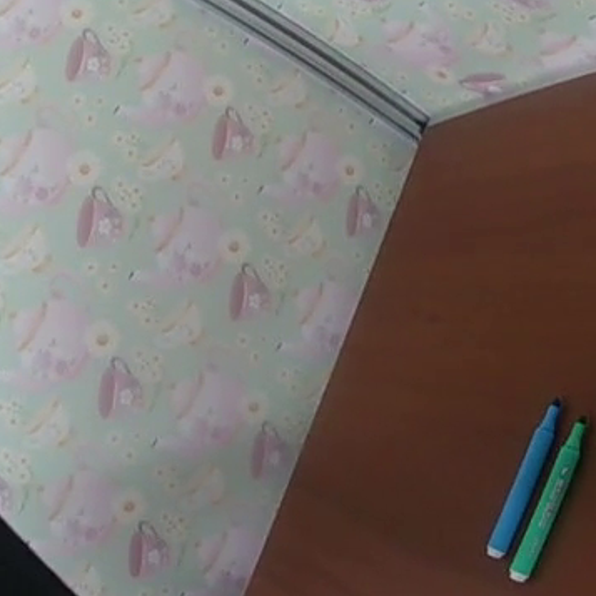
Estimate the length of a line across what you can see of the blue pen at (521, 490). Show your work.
Real size ≈ 12.2 cm
Edge pixels: (494, 558), (559, 400)
Size in pixels = sqrt((559 - 494)^2 + (558 - 400)^2) = 171 px
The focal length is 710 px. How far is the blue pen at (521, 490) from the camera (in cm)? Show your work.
Depth = focal length * real size / size in pixels = 710 * 12.2 / 171 = 50.7 cm
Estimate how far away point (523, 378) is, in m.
0.547
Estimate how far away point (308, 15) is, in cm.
77.2
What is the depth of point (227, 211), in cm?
80.2
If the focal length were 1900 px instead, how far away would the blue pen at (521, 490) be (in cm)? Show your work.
Depth = focal length * real size / size in pixels = 1900 * 12.2 / 171 = 135.6 cm
